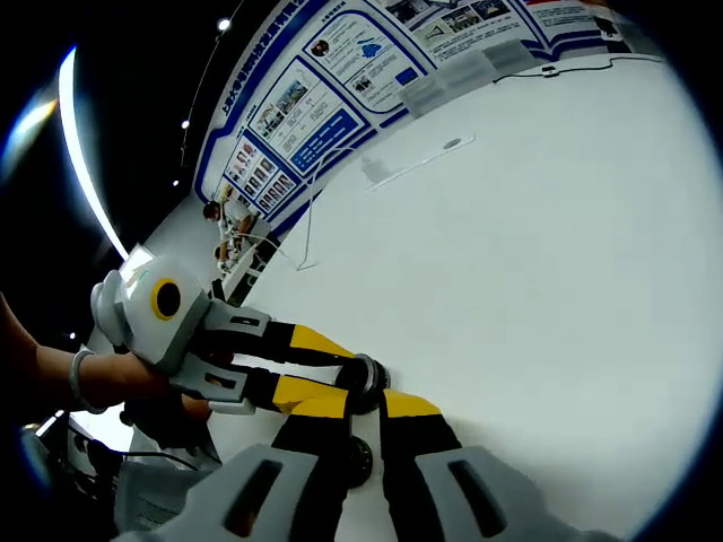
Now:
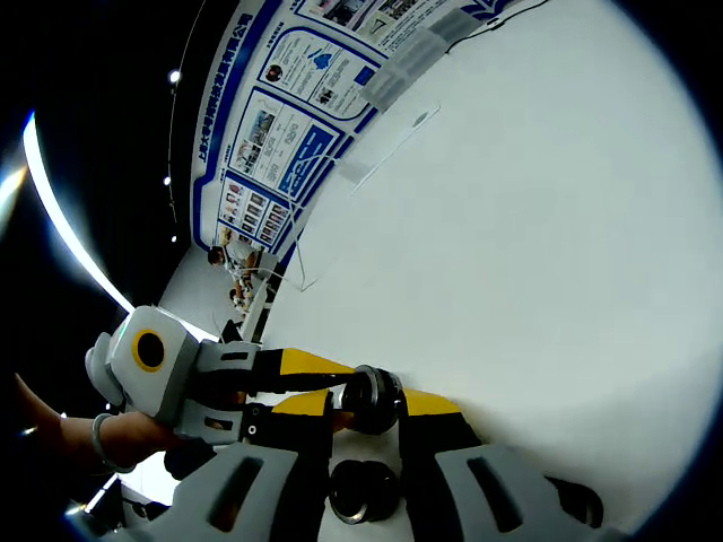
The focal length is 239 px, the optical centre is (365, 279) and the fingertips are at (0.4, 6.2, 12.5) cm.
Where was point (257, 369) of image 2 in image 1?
[265, 337]
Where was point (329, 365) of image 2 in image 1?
[334, 346]
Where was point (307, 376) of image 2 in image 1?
[313, 352]
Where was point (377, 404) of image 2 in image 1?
[368, 391]
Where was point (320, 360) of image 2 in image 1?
[326, 341]
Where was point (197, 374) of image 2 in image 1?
[202, 330]
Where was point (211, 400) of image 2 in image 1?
[208, 356]
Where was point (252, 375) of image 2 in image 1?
[260, 341]
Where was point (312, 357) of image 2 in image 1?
[320, 337]
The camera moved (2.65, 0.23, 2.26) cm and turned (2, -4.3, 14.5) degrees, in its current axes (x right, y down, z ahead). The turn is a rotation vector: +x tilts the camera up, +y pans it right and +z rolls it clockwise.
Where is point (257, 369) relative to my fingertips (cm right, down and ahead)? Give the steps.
In image 1: (265, 337)
Lens distortion: too large to triangulate
Depth by eye ~ 13.8 cm
Right of the camera ~ -7.2 cm
Down from the camera ~ 6.0 cm
From the fingertips = (right, down, depth) - fingertips = (-7.2, 6.0, 13.8) - (0.4, 6.2, 12.5) = (-7.6, -0.2, 1.3) cm
Between the fingers? no
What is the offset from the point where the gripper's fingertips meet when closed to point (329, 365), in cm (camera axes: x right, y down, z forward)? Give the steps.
In image 1: (334, 346)
Lens distortion: small
With the camera's turn undone = (334, 346) rotated by (-2, 4.3, -14.5) degrees = (371, 358)
Shift in x = 371 - 329 = 42 px
Pixels from centre = 371 - 365 = 6 px
Depth = (focal length * move right - pixels from centre * move ahead) / shift = (239 * 2.65 - 6 * 2.26) / 42 = (633.35 - 13.56) / 42 = 619.79 / 42 = 14.8 cm
Right of the camera ~ -2.4 cm
Down from the camera ~ 5.6 cm
From the fingertips = (right, down, depth) - fingertips = (-2.4, 5.6, 14.8) - (0.4, 6.2, 12.5) = (-2.8, -0.6, 2.3) cm
Between the fingers? no
